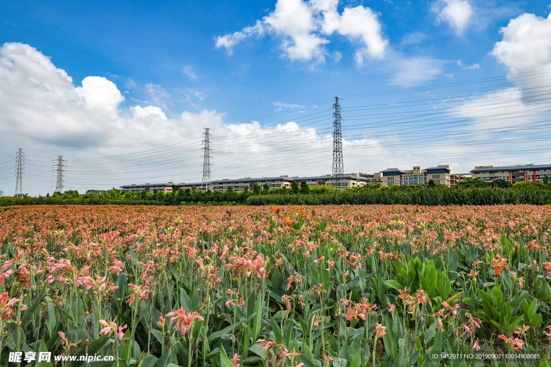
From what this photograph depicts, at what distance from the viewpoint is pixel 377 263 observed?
3.00 metres

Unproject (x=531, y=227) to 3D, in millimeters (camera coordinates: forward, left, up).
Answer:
(3951, -3742, -645)

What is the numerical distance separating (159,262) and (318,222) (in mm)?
3111

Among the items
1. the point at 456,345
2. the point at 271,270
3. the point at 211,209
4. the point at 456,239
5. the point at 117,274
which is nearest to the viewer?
the point at 456,345

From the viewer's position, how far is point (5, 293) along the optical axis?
4.28 feet

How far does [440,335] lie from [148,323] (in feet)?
5.83

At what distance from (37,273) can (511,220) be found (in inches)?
254

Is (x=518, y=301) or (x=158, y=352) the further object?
(x=518, y=301)

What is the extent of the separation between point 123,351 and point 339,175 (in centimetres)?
4683

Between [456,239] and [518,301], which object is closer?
[518,301]

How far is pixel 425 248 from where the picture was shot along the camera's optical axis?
355 centimetres

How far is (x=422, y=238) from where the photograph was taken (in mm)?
3342

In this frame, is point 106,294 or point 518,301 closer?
point 106,294

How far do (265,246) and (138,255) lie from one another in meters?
1.38

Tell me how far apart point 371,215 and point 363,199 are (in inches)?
525

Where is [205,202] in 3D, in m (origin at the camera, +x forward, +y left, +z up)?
(31.86, 8.28, -2.22)

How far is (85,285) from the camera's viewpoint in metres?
1.69

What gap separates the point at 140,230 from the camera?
10.4ft

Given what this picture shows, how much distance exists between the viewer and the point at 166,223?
5.70 meters

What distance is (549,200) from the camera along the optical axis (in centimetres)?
1316

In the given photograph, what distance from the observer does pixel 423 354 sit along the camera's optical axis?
153cm

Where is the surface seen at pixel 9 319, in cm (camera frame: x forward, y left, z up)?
(132, 130, -66)

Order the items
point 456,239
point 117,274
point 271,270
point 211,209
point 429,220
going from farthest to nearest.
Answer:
point 211,209 > point 429,220 > point 456,239 > point 271,270 > point 117,274
